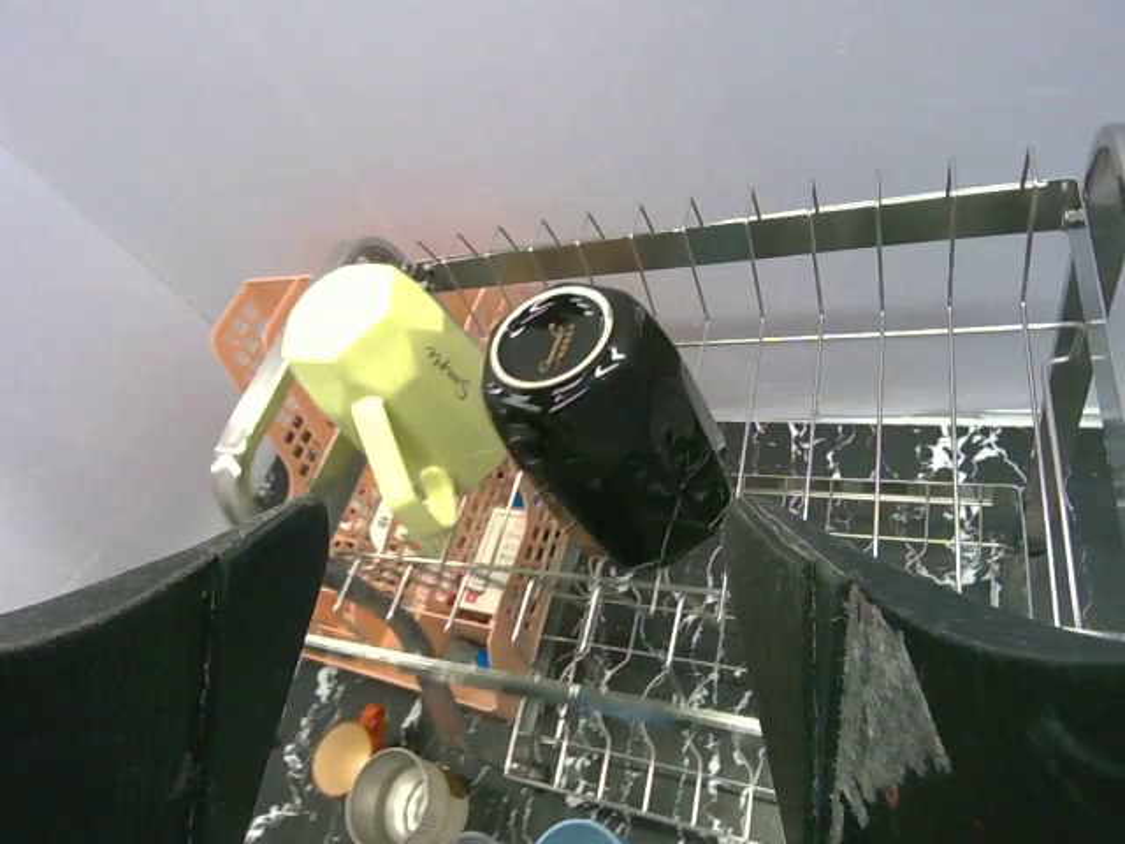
The breadth of the black mug at [595, 405] is about seven centimetres.
The length of the black mug at [595, 405] is about twelve centimetres.
The depth of the peach organizer at [479, 315] is fifty-six centimetres.
The camera sees the pale yellow mug at [377, 352] at a depth of thirty centimetres.
The depth of the black mug at [595, 405] is twenty-three centimetres.
Between the pale yellow mug at [377, 352] and the peach organizer at [479, 315], the distance is twenty-seven centimetres.
To grasp the pale yellow mug at [377, 352], the gripper must open about seven centimetres.
The longest visible dimension of the pale yellow mug at [377, 352] is thirteen centimetres.
